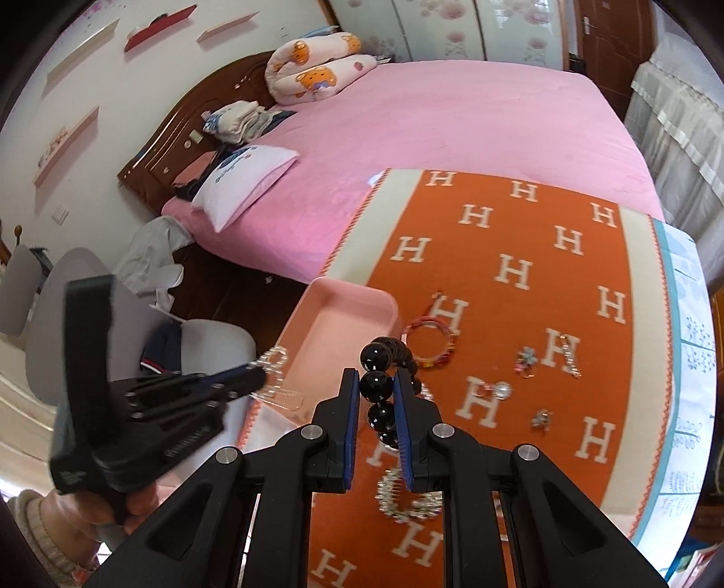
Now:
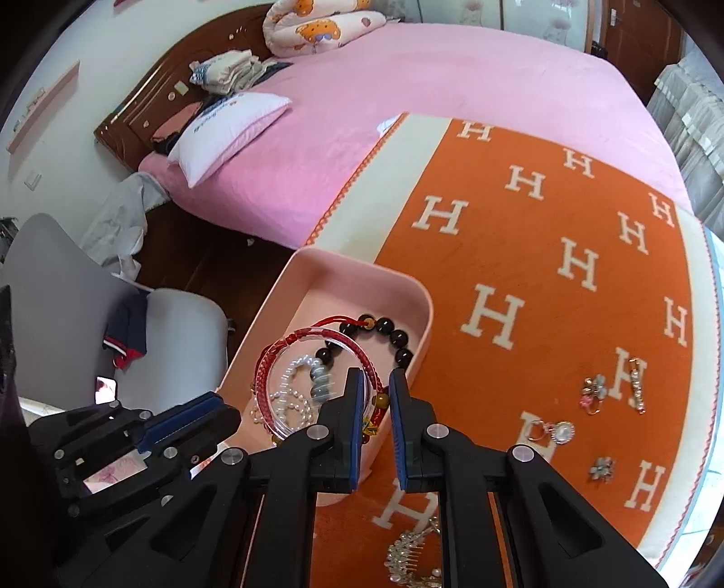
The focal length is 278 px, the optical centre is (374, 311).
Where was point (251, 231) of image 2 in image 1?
[271, 270]
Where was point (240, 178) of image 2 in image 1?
[260, 224]
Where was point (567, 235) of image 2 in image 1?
[505, 251]
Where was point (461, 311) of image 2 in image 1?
[421, 313]
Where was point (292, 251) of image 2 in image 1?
[307, 284]
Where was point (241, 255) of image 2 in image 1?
[261, 291]
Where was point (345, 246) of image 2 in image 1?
[345, 276]
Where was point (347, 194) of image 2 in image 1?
[346, 239]
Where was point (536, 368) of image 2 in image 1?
[478, 346]
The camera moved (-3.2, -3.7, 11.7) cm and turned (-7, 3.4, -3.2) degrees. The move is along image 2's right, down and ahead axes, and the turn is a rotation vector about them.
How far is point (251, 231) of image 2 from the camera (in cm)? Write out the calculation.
Match in image 1: (271, 270)
Lens distortion: too large to triangulate
Depth ≈ 81.4 cm
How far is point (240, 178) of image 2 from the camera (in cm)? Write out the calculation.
Match in image 1: (260, 224)
Lens distortion: too large to triangulate
Depth ≈ 60.8 cm
